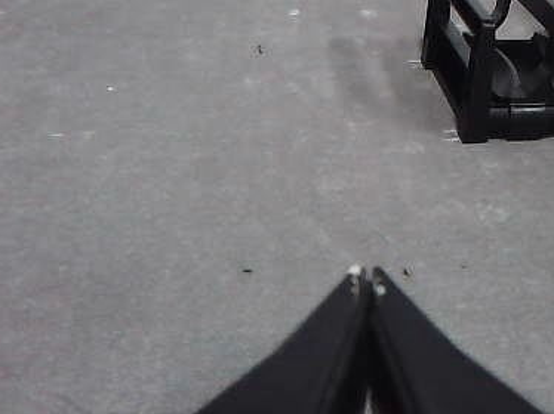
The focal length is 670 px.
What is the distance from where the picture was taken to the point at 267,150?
0.395 m

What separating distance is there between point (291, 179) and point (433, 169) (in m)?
0.082

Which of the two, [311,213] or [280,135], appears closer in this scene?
[311,213]

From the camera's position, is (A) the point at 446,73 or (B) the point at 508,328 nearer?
(B) the point at 508,328

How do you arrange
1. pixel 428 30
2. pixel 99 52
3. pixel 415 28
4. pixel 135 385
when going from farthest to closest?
pixel 415 28 > pixel 99 52 > pixel 428 30 > pixel 135 385

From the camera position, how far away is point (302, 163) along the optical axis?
383 millimetres

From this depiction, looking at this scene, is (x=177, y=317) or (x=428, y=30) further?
(x=428, y=30)

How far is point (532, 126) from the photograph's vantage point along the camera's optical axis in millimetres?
395

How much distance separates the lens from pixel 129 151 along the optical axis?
395 mm

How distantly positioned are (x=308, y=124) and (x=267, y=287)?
5.69 inches

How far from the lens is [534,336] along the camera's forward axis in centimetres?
27.7

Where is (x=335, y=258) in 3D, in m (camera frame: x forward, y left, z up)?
(0.319, -0.028, -0.024)

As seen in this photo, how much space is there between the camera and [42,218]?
34.8 cm

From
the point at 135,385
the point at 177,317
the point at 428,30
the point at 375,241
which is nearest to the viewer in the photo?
the point at 135,385

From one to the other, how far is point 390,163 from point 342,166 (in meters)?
0.028

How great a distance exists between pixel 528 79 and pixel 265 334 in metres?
0.281

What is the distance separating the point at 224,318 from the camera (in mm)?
292

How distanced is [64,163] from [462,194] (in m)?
0.218

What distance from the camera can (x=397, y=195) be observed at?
14.04 inches

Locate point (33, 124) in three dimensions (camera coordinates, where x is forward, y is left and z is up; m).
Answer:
(0.420, 0.143, 0.050)

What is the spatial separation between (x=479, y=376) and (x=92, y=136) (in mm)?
353

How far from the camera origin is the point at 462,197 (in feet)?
1.165

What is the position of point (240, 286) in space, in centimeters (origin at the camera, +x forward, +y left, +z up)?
(30.7, 1.6, -3.5)
